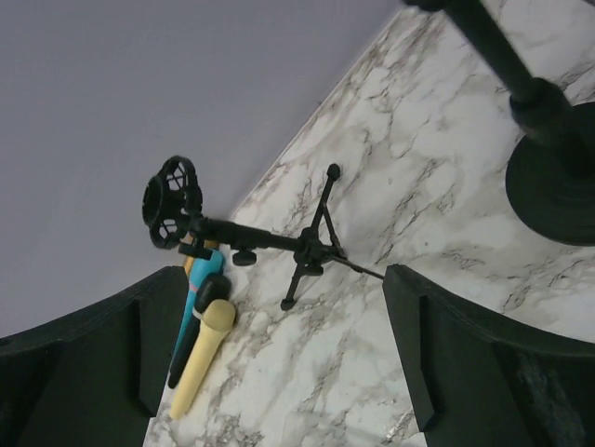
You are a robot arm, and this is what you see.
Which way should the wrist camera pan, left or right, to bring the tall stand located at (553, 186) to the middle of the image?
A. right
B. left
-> A
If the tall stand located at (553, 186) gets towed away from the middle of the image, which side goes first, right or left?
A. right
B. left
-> A
